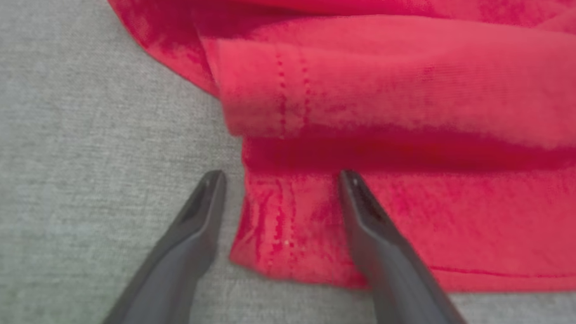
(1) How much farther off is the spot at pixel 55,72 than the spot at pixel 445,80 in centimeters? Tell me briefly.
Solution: Around 3.5 cm deeper.
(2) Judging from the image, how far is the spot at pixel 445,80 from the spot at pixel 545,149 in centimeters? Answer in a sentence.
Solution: I get 4.4 cm.
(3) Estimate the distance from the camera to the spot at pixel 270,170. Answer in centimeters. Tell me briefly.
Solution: Estimated at 10.0 cm.
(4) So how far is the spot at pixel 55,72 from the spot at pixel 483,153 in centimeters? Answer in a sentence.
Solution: They're about 15.0 cm apart.
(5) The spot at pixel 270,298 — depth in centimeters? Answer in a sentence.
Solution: The camera is 8.4 cm from the spot at pixel 270,298.
